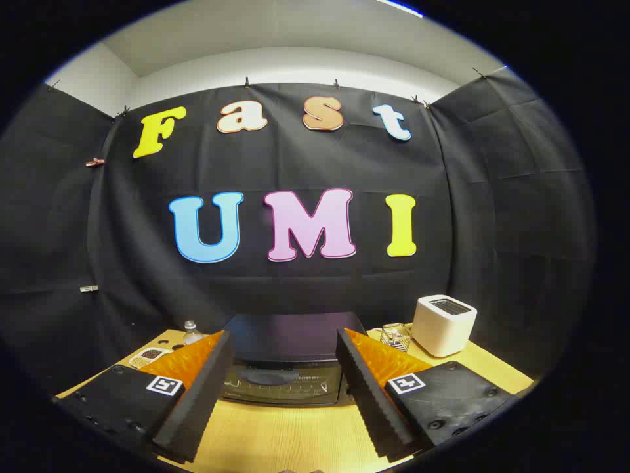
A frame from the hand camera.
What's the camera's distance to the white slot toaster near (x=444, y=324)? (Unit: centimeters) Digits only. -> 45.6
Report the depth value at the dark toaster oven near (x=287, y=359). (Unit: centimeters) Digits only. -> 29.9
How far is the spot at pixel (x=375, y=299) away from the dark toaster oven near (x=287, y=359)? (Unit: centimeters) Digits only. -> 63.2
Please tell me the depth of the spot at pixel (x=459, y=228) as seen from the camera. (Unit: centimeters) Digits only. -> 95.4
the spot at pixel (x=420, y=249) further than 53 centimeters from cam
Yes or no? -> yes
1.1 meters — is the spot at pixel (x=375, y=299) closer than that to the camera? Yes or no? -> yes
